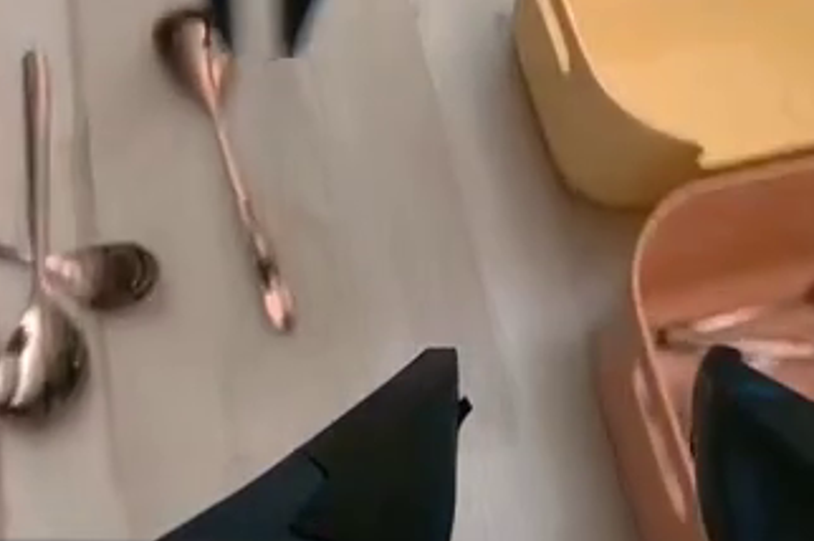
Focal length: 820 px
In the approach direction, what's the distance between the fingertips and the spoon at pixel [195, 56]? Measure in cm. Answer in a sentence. Ignoring sideways offset, the spoon at pixel [195, 56] is ahead of the fingertips along the gripper's axis by 36cm.
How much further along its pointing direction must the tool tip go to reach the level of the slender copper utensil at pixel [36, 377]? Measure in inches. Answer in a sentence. For the fingertips to be even with the slender copper utensil at pixel [36, 377], the arm must advance 9in.
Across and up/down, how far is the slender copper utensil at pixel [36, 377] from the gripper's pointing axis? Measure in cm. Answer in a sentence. The sideways and vertical offset from the gripper's axis to the slender copper utensil at pixel [36, 377] is 22cm to the left and 14cm down.
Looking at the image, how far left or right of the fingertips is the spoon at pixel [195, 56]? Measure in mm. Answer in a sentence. Lining my fingers up with the spoon at pixel [195, 56] takes a sideways move of 181mm to the left.
